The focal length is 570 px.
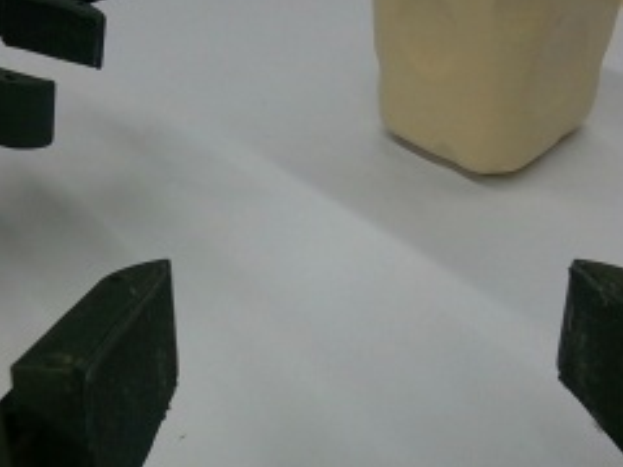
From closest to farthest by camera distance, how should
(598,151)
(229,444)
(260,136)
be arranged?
(229,444), (598,151), (260,136)

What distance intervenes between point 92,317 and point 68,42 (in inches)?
7.62

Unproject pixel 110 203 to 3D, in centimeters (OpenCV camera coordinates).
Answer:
(-9.5, -1.4, 27.1)

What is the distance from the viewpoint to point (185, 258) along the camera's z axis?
0.235 m

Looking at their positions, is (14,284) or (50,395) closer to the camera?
(50,395)

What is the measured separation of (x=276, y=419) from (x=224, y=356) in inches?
1.26

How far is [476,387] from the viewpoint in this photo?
173mm

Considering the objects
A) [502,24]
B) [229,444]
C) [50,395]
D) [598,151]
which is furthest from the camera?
[598,151]

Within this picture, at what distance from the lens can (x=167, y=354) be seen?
0.089m

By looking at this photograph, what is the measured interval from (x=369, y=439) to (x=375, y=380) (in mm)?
21

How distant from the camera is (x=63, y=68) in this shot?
15.68 inches

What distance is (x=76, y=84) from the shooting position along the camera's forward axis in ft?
1.236

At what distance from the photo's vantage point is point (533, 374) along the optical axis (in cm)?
17.3

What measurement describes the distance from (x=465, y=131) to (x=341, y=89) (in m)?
0.114

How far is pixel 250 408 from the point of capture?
0.581 feet

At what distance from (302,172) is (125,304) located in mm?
197

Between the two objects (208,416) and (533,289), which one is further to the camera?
(533,289)

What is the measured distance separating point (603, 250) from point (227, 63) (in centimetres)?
26.1

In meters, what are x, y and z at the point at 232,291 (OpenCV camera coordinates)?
(-0.030, 0.023, 0.217)

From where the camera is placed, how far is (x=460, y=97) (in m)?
0.224

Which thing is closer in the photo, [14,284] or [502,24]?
[502,24]

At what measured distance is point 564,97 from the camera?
23.4cm

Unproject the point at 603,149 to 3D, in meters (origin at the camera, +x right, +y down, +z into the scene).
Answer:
(0.133, -0.038, 0.255)
